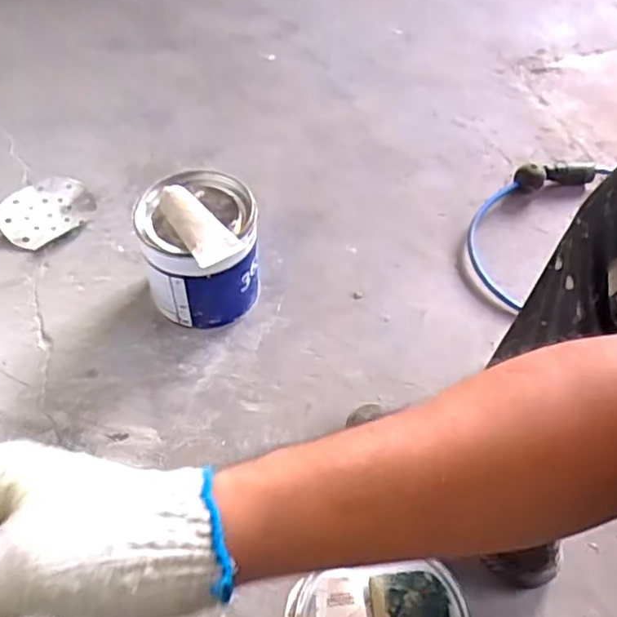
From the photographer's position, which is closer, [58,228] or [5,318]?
[5,318]

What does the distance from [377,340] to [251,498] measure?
2.116 feet

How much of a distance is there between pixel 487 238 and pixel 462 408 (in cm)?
75.3

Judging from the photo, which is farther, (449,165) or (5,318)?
(449,165)

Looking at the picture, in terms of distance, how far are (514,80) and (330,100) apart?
1.456 ft

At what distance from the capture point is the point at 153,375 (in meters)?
0.836

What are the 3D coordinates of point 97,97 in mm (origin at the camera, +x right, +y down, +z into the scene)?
(-413, -413, 1282)

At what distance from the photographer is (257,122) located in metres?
1.143

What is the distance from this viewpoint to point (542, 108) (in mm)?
1305

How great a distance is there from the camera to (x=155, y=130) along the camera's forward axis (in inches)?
47.57

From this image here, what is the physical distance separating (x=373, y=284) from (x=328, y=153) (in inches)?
12.56

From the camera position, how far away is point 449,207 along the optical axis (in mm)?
1065

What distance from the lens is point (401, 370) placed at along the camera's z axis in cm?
85.1

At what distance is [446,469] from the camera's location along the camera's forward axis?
269 mm

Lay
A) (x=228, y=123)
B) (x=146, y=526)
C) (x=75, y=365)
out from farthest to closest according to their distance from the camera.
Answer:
(x=228, y=123)
(x=75, y=365)
(x=146, y=526)

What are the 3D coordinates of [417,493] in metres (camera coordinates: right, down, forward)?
(0.046, 0.077, 0.266)

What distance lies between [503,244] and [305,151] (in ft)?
1.229

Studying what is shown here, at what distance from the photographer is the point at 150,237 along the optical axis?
0.803m

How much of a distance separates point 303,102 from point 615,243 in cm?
90.3

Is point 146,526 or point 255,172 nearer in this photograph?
point 146,526

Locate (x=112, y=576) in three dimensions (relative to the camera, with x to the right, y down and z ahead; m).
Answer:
(-0.067, 0.091, 0.217)

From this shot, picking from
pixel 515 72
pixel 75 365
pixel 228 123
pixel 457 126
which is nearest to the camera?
pixel 75 365

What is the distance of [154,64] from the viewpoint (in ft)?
4.478
